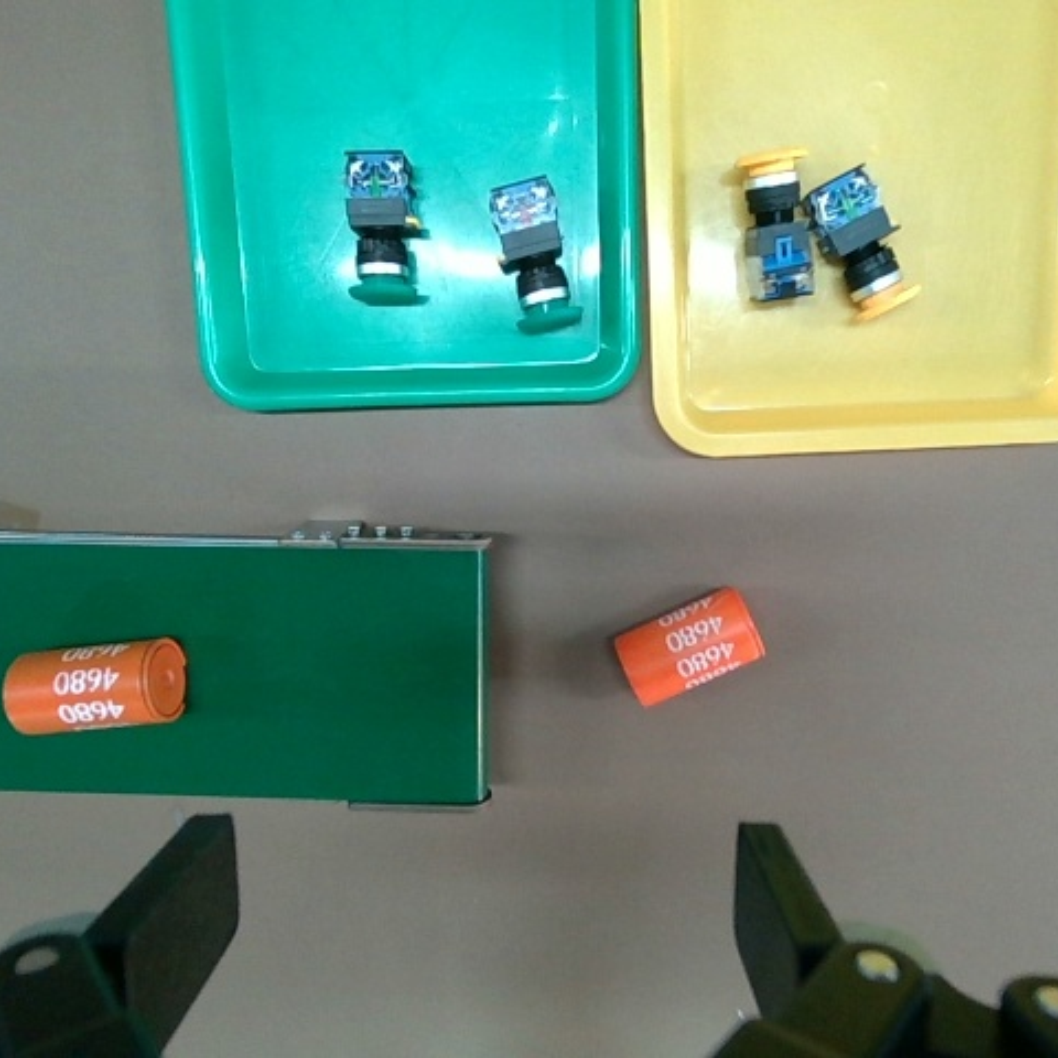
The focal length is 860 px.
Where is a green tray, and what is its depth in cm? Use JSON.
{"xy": [497, 93], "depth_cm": 48.2}
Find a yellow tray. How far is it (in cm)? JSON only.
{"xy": [992, 115], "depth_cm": 47.6}
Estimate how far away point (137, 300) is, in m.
0.509
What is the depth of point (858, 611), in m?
0.537
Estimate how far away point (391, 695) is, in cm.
48.2
